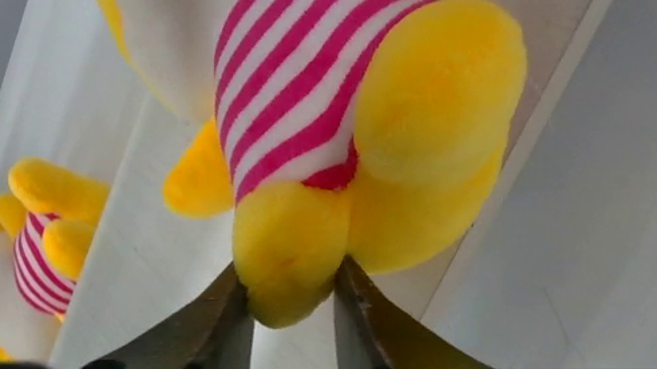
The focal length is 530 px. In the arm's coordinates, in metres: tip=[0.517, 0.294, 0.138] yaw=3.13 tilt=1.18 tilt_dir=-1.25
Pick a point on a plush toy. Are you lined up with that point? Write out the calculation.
Plush toy: pixel (359, 88)
Spot straight below the gripper: (451, 276)
Error right in the picture ≈ 0.036 m (as if seen from straight overhead; perspective puts the point's pixel left of the landing spot)
Error up in the picture ≈ 0.038 m
Picture right, in the arm's axes = (cos(yaw), sin(yaw)) = (cos(3.13), sin(3.13)) = (-1.000, 0.012)
Picture up, in the arm's axes = (-sin(yaw), cos(yaw)) = (-0.012, -1.000)
Move = error right × picture right + error up × picture up = 0.036 × (-1.000, 0.012) + 0.038 × (-0.012, -1.000) = (-0.036, -0.038) m
New position = tip + move = (0.517, 0.294) + (-0.036, -0.038) = (0.481, 0.256) m
Length of the move = √((-0.036)² + (-0.038)²) = 0.052 m
Lined up (within 0.02 m)? 0.052 ≥ 0.02, so no
